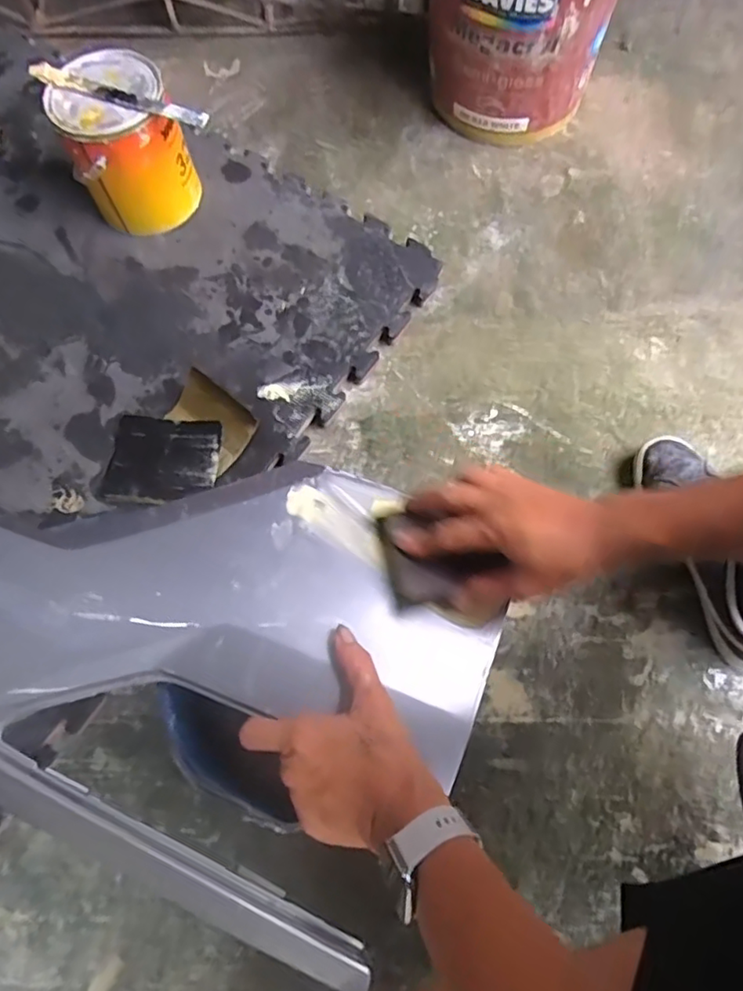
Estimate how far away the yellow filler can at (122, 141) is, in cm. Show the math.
Edges: (84, 53), (168, 232)
Real size ≈ 28.1 cm
Size in pixels = sqrt((168 - 84)^2 + (232 - 53)^2) = 198 px
Focal length ≈ 610 px
Distance from the camera = focal length * real size / size in pixels = 610 * 28.1 / 198 = 86.6 cm
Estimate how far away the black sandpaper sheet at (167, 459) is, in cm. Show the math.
Edges: (109, 461), (219, 460)
Real size ≈ 14.3 cm
Size in pixels = sqrt((219 - 109)^2 + (461 - 460)^2) = 110 px
Distance from the camera = focal length * real size / size in pixels = 610 * 14.3 / 110 = 79.3 cm
